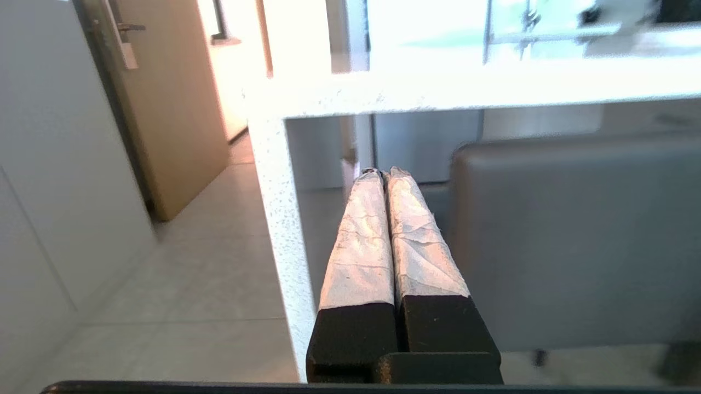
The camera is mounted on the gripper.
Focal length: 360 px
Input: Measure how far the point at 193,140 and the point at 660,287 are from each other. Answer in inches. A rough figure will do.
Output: approx. 96 inches
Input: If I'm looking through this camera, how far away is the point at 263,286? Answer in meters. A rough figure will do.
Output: approx. 1.41 meters
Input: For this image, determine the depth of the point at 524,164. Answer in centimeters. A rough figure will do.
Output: approx. 31 centimeters
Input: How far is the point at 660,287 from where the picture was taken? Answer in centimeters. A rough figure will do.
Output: approx. 37 centimeters
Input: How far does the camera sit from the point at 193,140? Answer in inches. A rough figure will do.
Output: approx. 92 inches
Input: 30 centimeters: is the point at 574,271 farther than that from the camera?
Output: yes
